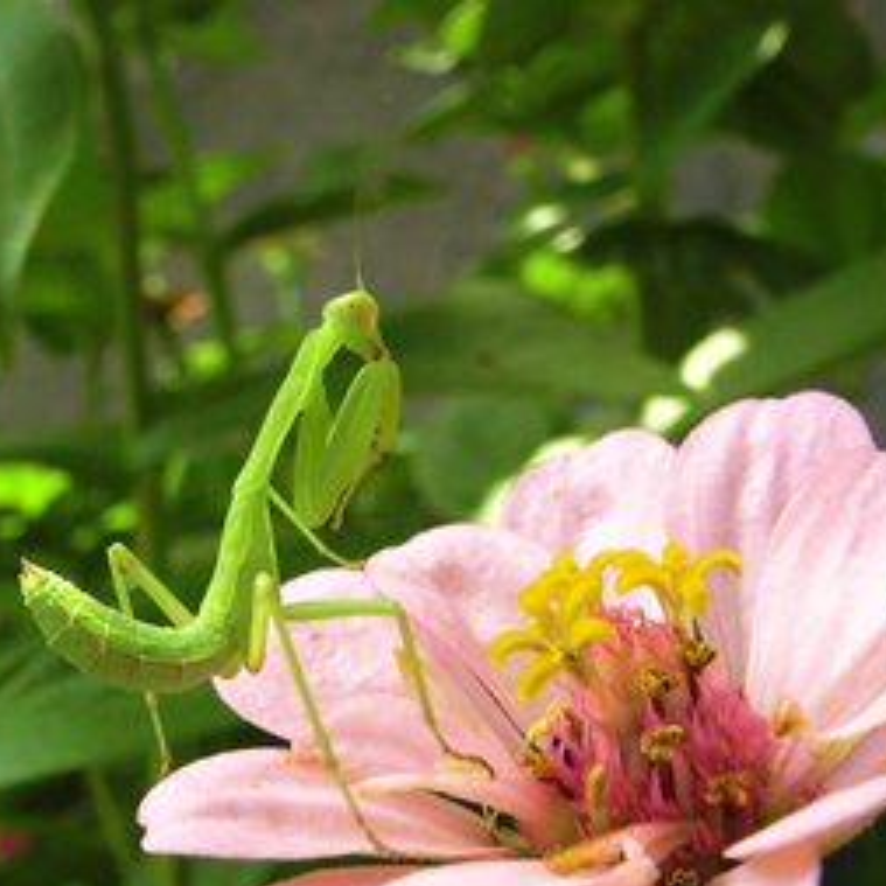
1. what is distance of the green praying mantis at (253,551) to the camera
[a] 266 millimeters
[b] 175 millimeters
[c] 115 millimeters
[b]
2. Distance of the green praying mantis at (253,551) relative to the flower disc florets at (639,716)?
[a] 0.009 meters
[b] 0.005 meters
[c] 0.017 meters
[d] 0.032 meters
[d]
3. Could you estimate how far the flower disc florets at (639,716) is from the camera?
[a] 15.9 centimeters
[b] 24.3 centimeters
[a]
